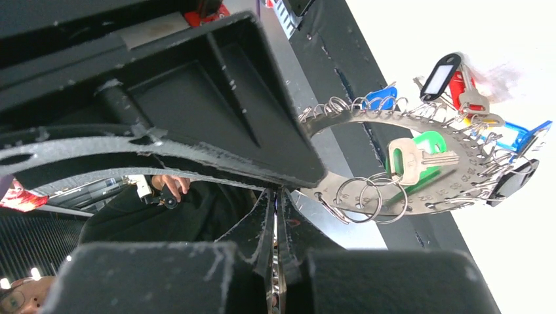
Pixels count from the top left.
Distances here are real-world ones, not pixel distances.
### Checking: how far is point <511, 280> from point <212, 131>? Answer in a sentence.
The direct distance between point <511, 280> and point <212, 131> works out to 0.339 m.

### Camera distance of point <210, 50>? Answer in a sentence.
The distance between the lens and point <210, 50> is 0.113 m.

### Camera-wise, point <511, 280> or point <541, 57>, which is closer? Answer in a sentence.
When point <511, 280> and point <541, 57> are compared by distance to the camera, the closer is point <541, 57>.

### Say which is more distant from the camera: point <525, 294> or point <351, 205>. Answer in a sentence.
Comparing how far point <525, 294> and point <351, 205> are from the camera, the farther is point <525, 294>.

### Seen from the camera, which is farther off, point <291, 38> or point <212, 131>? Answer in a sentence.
Out of point <291, 38> and point <212, 131>, the one further from the camera is point <291, 38>.

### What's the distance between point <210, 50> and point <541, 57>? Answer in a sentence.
Measured point to point, point <210, 50> and point <541, 57> are 0.240 m apart.

